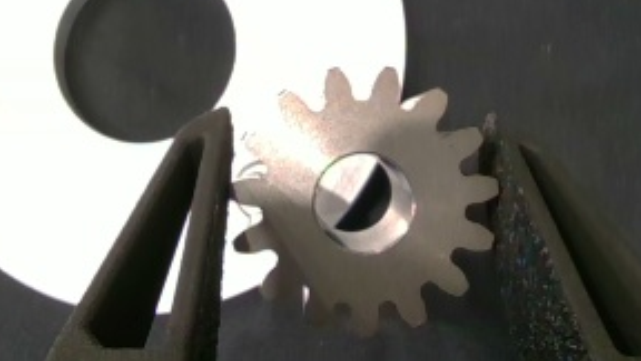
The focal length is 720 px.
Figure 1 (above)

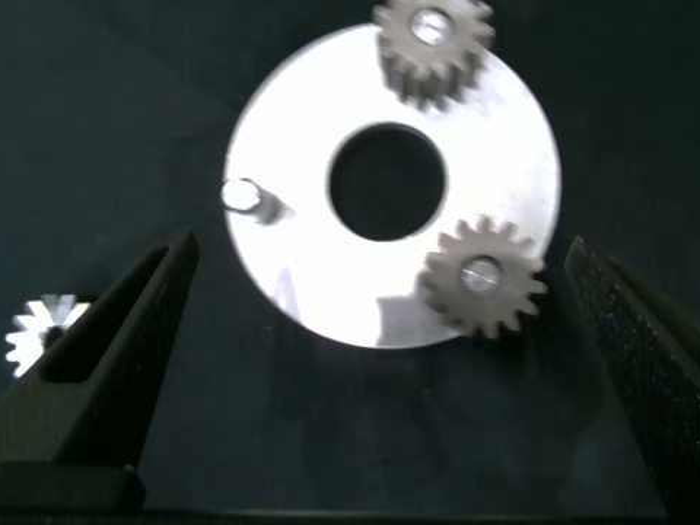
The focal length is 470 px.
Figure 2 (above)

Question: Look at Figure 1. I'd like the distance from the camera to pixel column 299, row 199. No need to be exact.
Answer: approximately 0.11m

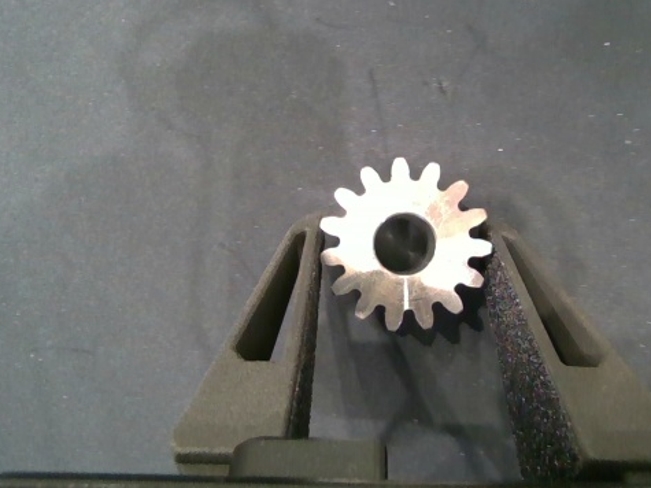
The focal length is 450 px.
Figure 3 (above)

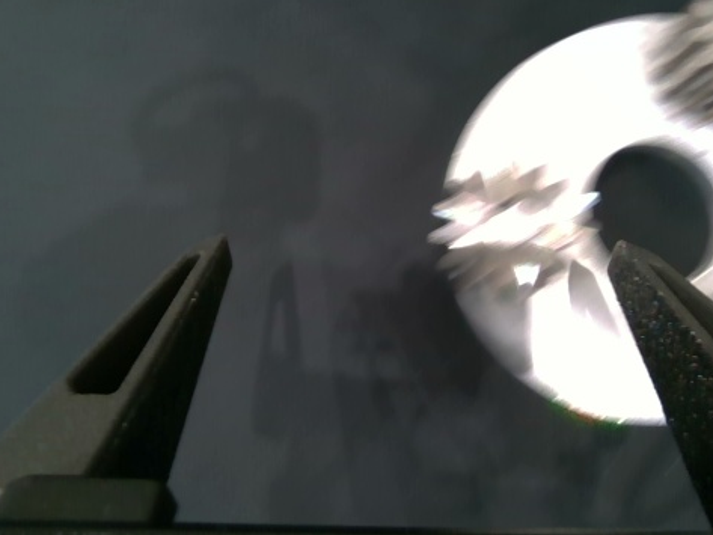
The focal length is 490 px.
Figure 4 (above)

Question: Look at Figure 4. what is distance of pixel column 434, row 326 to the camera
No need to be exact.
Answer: approximately 0.18m

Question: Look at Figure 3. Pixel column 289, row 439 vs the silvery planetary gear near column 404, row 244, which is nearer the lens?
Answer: pixel column 289, row 439

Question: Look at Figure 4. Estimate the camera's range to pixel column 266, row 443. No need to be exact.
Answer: approximately 0.18m

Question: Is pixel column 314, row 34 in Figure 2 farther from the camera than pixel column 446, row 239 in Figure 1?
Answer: yes

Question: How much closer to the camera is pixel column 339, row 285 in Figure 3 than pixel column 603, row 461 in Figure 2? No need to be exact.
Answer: 0.08m

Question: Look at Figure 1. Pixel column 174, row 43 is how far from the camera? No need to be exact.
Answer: approximately 0.20m

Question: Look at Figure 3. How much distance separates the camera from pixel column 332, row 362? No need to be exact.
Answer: approximately 0.14m

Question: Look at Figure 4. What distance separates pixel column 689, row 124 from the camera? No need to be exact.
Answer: approximately 0.16m

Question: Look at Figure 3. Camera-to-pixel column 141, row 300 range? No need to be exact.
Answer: approximately 0.15m

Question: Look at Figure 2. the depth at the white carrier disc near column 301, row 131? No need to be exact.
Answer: approximately 0.20m

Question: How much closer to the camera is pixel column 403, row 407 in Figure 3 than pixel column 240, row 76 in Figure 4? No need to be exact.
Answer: 0.05m

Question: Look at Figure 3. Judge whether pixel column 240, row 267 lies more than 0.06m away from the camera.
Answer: yes

